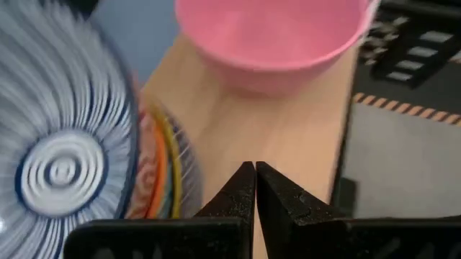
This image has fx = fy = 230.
Is the pink bowl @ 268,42 less than 3 inches from where the fingers end? Yes or no? no
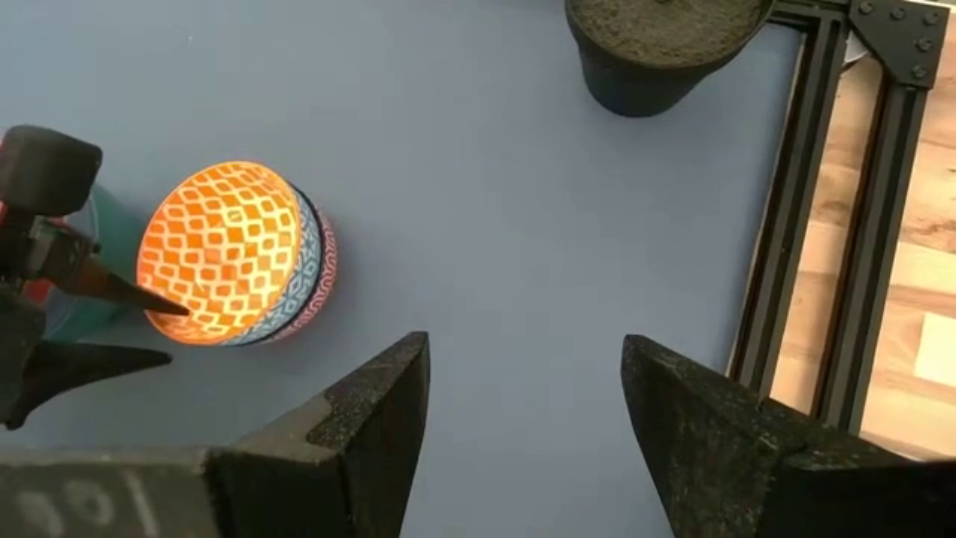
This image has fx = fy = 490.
Is the top bowl @ 224,251 less than 20 inches from where the fingers end? Yes or no? yes
